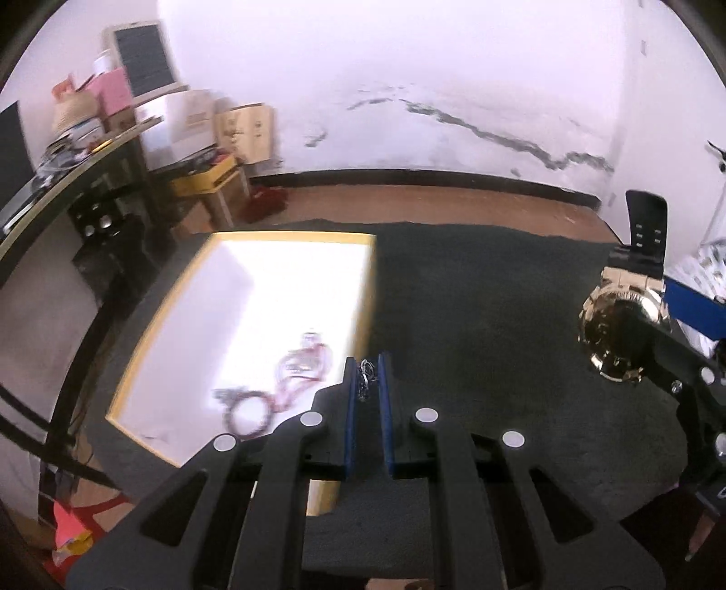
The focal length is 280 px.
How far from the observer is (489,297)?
0.410m

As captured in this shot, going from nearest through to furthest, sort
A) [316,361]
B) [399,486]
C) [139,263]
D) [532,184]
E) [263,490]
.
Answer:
[263,490], [399,486], [316,361], [139,263], [532,184]

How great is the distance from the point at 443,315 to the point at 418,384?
0.116 metres

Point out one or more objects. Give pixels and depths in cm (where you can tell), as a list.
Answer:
- yellow box (174, 356): 29.6 cm
- thin tangled chain (364, 379)
- watch (617, 327)

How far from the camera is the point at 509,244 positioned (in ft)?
1.639

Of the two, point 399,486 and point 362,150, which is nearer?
point 399,486

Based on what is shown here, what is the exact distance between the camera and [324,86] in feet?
3.899

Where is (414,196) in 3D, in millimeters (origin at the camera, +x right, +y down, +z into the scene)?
(291, -563, 1519)

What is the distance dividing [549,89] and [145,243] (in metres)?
2.191

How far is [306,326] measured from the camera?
384 millimetres

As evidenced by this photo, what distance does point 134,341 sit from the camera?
369 mm

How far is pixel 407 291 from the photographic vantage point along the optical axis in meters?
0.426

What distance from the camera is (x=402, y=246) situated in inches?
19.72

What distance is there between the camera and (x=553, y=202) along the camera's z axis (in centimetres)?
151.3

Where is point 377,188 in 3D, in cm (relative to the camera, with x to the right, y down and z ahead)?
(8.0, -64.4, 160.0)

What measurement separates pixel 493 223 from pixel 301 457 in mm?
1502

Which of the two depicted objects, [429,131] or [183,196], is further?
[429,131]

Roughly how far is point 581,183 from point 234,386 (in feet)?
7.158
